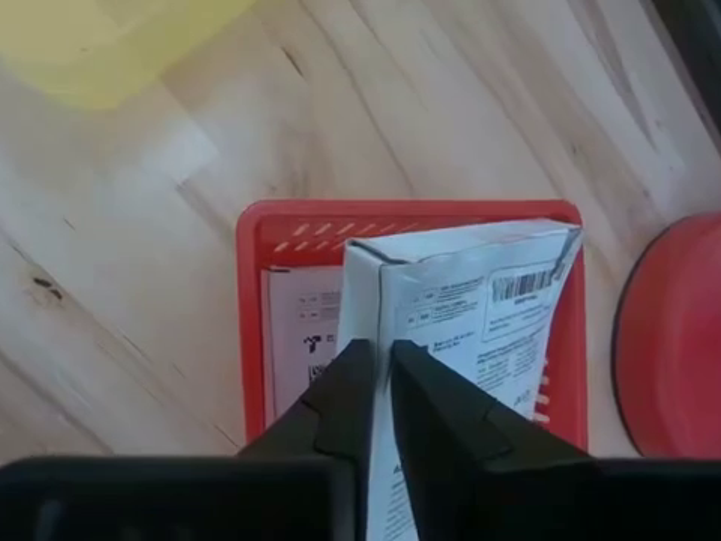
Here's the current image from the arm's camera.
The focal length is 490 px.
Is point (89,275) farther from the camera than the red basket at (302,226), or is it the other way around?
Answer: point (89,275)
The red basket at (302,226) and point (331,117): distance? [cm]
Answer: roughly 7.2cm
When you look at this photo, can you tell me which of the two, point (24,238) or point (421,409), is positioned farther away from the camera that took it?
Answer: point (24,238)
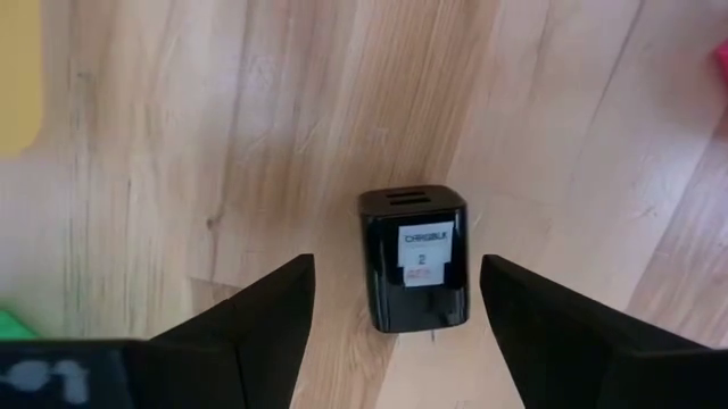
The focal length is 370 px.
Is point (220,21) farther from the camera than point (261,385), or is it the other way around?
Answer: point (220,21)
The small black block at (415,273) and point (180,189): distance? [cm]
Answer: roughly 8.8cm
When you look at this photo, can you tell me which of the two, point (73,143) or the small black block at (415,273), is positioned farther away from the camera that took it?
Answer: point (73,143)
